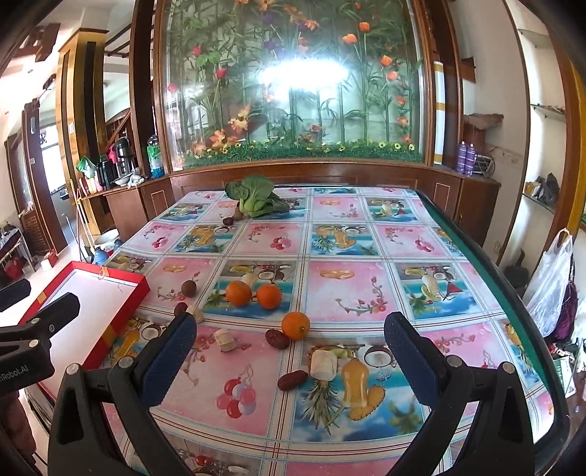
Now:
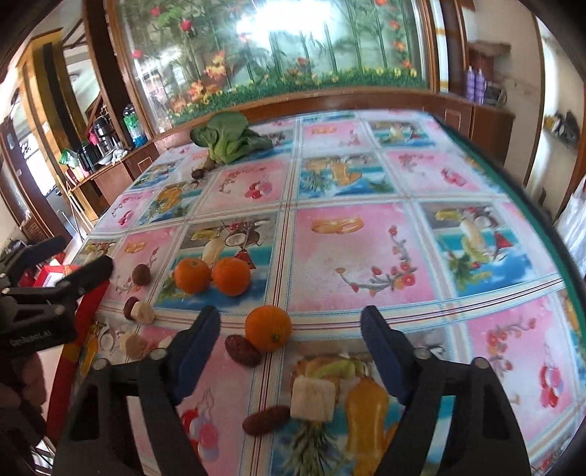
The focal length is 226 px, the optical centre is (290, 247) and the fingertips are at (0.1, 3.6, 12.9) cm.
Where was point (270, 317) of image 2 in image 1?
[299, 317]
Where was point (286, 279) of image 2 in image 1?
[303, 302]
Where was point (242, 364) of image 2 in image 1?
[275, 348]
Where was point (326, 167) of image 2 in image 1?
[330, 233]
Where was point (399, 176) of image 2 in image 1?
[383, 244]
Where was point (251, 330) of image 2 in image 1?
[285, 325]
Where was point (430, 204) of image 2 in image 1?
[402, 264]
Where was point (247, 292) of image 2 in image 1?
[277, 308]
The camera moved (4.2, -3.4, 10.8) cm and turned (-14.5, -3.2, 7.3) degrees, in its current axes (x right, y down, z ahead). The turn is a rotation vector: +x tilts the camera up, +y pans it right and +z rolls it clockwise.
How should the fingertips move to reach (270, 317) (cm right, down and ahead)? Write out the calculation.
Match in image 1: (299, 317)
Lens distortion: small
Without the rotation = (299, 317) rotated by (14.5, 3.2, -7.3) degrees = (316, 256)
Shift in y = 256 - 317 = -61 px
Pixels from centre = 256 - 247 = 9 px
Depth = (focal length * move down - pixels from centre * move ahead) / shift = (226 * (-3.4) - 9 * 10.8) / (-61) = (-768.4 - 97.2) / (-61) = -865.6 / (-61) = 14.2 cm
Right of the camera = (x - centre x) * depth / focal length = (270 - 290) * 14.2 / 226 = -1.3 cm
Down from the camera = (y - centre y) * depth / focal length = (317 - 247) * 14.2 / 226 = 4.4 cm
Offset = (right, down, depth) - fingertips = (-1.3, 4.4, 14.2) - (0.1, 3.6, 12.9) = (-1.4, 0.8, 1.3) cm
If I closed now, would that point be between the fingertips? maybe
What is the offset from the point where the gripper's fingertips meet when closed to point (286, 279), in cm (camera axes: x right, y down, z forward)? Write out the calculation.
Match in image 1: (303, 302)
Lens distortion: small
Without the rotation = (303, 302) rotated by (14.5, 3.2, -7.3) degrees = (318, 241)
Shift in y = 241 - 279 = -38 px
Pixels from centre = 241 - 247 = -6 px
Depth = (focal length * move down - pixels from centre * move ahead) / shift = (226 * (-3.4) - (-6) * 10.8) / (-38) = (-768.4 - (-64.8)) / (-38) = -703.6 / (-38) = 18.5 cm
Right of the camera = (x - centre x) * depth / focal length = (286 - 290) * 18.5 / 226 = -0.3 cm
Down from the camera = (y - centre y) * depth / focal length = (279 - 247) * 18.5 / 226 = 2.6 cm
Offset = (right, down, depth) - fingertips = (-0.3, 2.6, 18.5) - (0.1, 3.6, 12.9) = (-0.4, -1.0, 5.6) cm
If I closed now, would that point be between the fingertips? no
